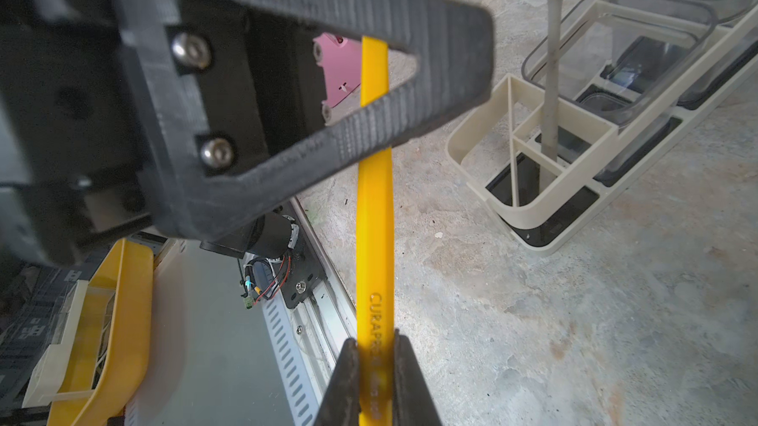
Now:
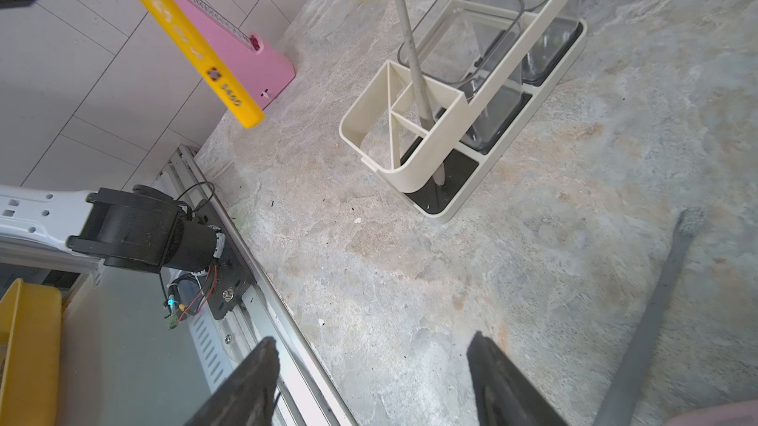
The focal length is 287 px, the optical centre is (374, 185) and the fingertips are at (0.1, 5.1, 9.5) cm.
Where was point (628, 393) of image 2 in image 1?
out of view
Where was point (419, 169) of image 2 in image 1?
[543, 208]
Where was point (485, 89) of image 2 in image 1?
[642, 120]
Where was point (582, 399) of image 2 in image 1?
out of view
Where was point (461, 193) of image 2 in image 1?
[573, 227]
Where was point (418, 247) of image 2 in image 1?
[510, 277]
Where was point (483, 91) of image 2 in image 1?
[639, 122]
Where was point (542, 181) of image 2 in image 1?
[685, 228]
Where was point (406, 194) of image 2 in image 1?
[514, 227]
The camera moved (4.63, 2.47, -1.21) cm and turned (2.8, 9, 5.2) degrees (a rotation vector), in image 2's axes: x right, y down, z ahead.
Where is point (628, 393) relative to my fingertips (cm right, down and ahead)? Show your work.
Match in image 1: out of view, so can't triangulate
Depth ~ 18.8 cm
Right of the camera ~ 16.8 cm
Down from the camera ~ 12.7 cm
Offset = (right, down, depth) - fingertips = (16.8, 12.7, 18.8) - (0.1, 5.1, 9.5) = (16.7, 7.6, 9.3) cm
Between the fingers? no
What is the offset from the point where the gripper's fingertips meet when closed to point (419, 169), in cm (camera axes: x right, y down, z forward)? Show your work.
Match in image 1: (543, 208)
Lens distortion: small
Without the rotation = (543, 208) rotated by (-2.8, -9, -5.2) degrees = (489, 208)
Disparity in x = 489 - 419 = 70 px
Pixels from centre = 489 - 374 = 115 px
Depth = (focal length * move right - pixels from centre * move ahead) / disparity = (287 * 4.63 - 115 * (-1.21)) / 70 = (1328.81 - (-139.15)) / 70 = 1467.96 / 70 = 21.0 cm
Right of the camera = (x - centre x) * depth / focal length = (419 - 374) * 21.0 / 287 = 3.3 cm
Down from the camera = (y - centre y) * depth / focal length = (169 - 185) * 21.0 / 287 = -1.2 cm
Offset = (right, down, depth) - fingertips = (3.3, -1.2, 21.0) - (0.1, 5.1, 9.5) = (3.2, -6.3, 11.5) cm
Between the fingers? no
